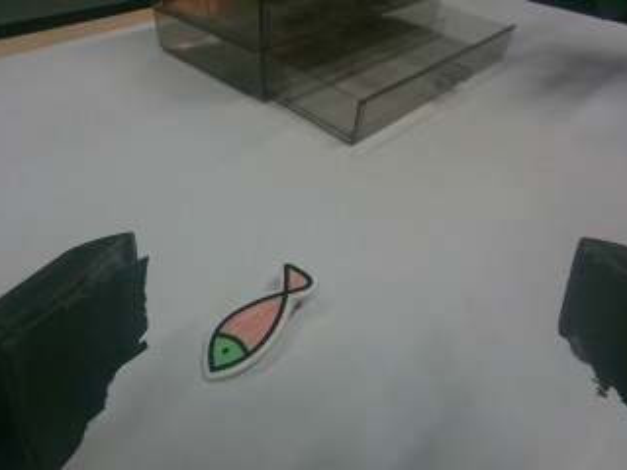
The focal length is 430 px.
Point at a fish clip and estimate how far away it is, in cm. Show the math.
Pixel: (259, 322)
Edge pixels: (206, 374), (306, 274)
Size in pixels = sqrt((306 - 206)^2 + (374 - 274)^2) = 141 px
Physical size ≈ 5.5 cm
Depth = focal length * physical size / size in pixels = 430 * 5.5 / 141 = 16.8 cm
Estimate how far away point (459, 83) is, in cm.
34.2
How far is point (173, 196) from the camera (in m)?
0.230
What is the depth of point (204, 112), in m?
0.296
